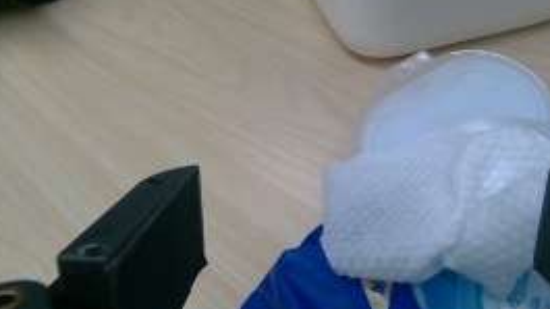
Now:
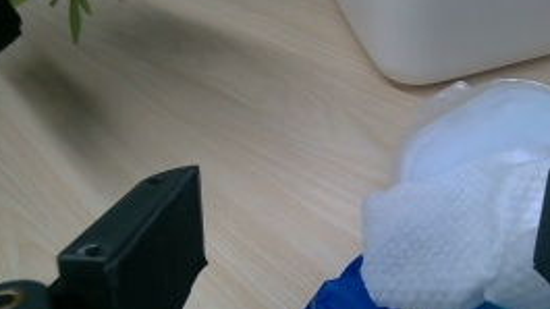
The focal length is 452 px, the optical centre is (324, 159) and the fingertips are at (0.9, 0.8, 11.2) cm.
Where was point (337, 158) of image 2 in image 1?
[297, 129]
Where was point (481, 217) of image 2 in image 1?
[442, 185]
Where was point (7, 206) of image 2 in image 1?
out of view
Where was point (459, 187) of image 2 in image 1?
[420, 157]
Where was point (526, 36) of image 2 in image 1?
[486, 10]
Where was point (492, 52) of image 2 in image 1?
[454, 26]
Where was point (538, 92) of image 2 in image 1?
[497, 63]
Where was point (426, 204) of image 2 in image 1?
[387, 173]
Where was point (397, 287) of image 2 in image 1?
[357, 255]
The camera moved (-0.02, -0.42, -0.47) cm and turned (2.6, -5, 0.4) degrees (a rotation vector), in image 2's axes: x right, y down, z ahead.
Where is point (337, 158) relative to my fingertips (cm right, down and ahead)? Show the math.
Match in image 1: (297, 129)
Lens distortion: small
Without the rotation = (297, 129) rotated by (-2.6, 5, -0.4) degrees = (336, 150)
Disparity in y = 150 - 158 = -8 px, too small to triangulate
Depth by eye ~ 26.1 cm
Right of the camera = (x - centre x) * depth / focal length = (337 - 324) * 26.1 / 452 = 0.8 cm
Down from the camera = (y - centre y) * depth / focal length = (158 - 159) * 26.1 / 452 = -0.1 cm
Offset = (right, down, depth) - fingertips = (0.8, -0.1, 26.1) - (0.9, 0.8, 11.2) = (-0.1, -0.9, 14.9) cm
Between the fingers? no
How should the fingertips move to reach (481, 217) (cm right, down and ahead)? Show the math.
Match in image 1: (442, 185)
Lens distortion: small
Without the rotation = (442, 185) rotated by (-2.6, 5, -0.4) degrees = (486, 206)
Disparity in y = 206 - 217 = -11 px
Pixels from centre = 206 - 159 = 47 px
Depth = (focal length * move down - pixels from centre * move ahead) / disparity = (452 * (-0.42) - 47 * (-0.47)) / (-11) = (-189.84 - (-22.09)) / (-11) = -167.75 / (-11) = 15.2 cm
Right of the camera = (x - centre x) * depth / focal length = (481 - 324) * 15.2 / 452 = 5.3 cm
Down from the camera = (y - centre y) * depth / focal length = (217 - 159) * 15.2 / 452 = 2.0 cm
Offset = (right, down, depth) - fingertips = (5.3, 2.0, 15.2) - (0.9, 0.8, 11.2) = (4.4, 1.2, 4.0) cm
Between the fingers? no
